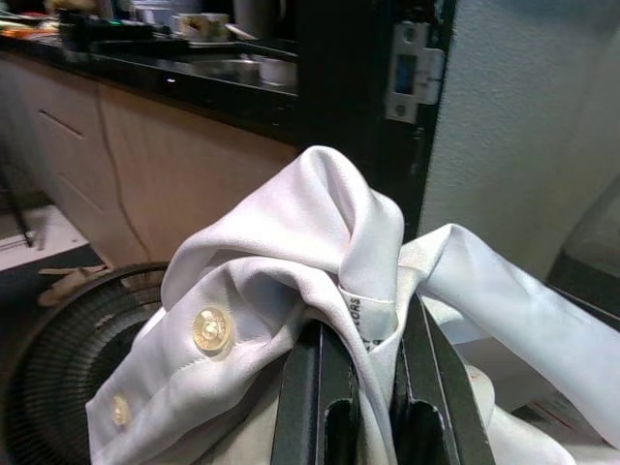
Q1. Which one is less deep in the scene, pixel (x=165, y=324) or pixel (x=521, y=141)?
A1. Pixel (x=165, y=324).

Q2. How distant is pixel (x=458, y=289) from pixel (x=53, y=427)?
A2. 0.572 metres.

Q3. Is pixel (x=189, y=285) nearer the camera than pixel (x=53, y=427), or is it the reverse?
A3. Pixel (x=189, y=285).

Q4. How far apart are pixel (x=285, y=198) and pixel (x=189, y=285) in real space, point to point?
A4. 0.039 metres.

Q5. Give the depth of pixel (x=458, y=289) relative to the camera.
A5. 0.102 metres.

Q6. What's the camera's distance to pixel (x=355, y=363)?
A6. 0.070 metres.

